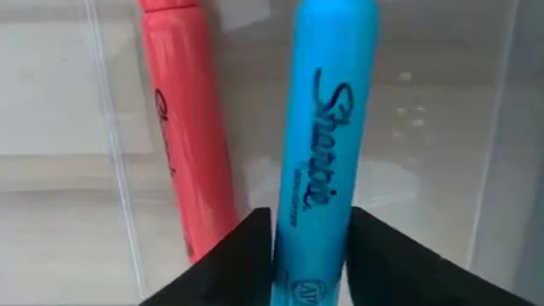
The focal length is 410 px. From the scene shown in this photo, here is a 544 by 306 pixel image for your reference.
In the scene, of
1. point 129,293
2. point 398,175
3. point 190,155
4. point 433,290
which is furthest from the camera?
point 129,293

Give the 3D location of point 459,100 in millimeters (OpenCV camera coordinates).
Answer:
(55, -15, 121)

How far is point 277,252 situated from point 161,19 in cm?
6.3

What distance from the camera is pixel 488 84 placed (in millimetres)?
118

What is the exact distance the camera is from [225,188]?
0.117 meters

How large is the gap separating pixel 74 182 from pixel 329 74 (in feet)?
0.329

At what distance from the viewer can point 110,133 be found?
0.429ft

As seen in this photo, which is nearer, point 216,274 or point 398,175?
point 216,274

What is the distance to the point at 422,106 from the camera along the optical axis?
0.399 ft

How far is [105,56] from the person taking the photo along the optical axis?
121 millimetres

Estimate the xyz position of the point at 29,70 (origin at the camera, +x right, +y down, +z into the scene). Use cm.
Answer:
(-7.3, -2.5, 12.4)

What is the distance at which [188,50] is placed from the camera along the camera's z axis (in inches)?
4.08

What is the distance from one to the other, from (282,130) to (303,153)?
4.1 cm

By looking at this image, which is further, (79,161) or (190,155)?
(79,161)

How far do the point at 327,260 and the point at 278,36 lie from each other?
0.206 feet

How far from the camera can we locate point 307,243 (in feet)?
0.300

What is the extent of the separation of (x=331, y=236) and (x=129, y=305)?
103 millimetres

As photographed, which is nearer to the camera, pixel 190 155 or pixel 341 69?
pixel 341 69

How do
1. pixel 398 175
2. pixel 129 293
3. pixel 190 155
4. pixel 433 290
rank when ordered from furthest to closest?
pixel 129 293
pixel 398 175
pixel 190 155
pixel 433 290

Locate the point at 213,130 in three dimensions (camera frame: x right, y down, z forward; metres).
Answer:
(-0.016, -0.006, 0.112)

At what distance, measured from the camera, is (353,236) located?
9.4cm

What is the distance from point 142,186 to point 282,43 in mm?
66

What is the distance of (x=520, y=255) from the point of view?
0.455 feet
